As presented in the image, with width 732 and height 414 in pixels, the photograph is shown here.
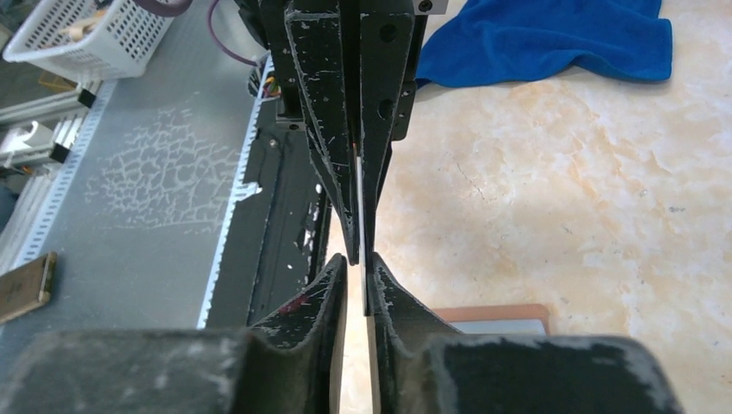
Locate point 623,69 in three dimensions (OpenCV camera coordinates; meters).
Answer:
(0.246, -0.134, 0.353)

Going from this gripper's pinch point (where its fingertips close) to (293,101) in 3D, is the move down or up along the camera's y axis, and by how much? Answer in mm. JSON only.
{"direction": "up", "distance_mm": 81}

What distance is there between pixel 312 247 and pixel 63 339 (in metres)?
0.373

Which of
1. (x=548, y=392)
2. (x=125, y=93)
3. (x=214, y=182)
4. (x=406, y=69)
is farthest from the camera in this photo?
(x=125, y=93)

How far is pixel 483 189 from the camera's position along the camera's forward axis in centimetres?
36.3

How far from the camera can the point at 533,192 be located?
344 millimetres

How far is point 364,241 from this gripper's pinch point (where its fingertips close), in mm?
37

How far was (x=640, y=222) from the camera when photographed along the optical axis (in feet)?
0.994

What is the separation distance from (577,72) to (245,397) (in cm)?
44.2

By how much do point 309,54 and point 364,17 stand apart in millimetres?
26

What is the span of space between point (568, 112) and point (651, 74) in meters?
0.074

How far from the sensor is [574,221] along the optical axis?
1.054 feet

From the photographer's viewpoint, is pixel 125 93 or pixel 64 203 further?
pixel 125 93

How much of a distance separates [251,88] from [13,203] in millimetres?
496

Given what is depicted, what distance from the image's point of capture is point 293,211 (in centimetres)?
43.1

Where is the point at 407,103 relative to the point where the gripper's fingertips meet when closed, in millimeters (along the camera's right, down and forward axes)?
(26, -78, 53)

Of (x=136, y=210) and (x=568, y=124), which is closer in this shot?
(x=568, y=124)

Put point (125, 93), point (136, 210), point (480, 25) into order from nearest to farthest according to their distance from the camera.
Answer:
point (480, 25), point (136, 210), point (125, 93)

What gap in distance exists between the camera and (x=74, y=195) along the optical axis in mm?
593

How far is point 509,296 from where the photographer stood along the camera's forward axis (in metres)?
0.315

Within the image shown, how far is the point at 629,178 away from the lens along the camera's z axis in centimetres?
31.9

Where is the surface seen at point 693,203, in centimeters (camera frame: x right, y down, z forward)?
(26.2, -0.5, 29.5)

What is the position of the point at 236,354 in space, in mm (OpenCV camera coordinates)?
(-11, 13, 33)

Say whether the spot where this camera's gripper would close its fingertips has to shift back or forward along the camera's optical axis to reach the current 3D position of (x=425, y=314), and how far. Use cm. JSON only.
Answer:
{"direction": "back", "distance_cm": 6.2}

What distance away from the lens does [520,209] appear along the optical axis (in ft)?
1.122

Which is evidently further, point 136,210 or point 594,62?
point 136,210

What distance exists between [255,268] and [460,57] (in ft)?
1.096
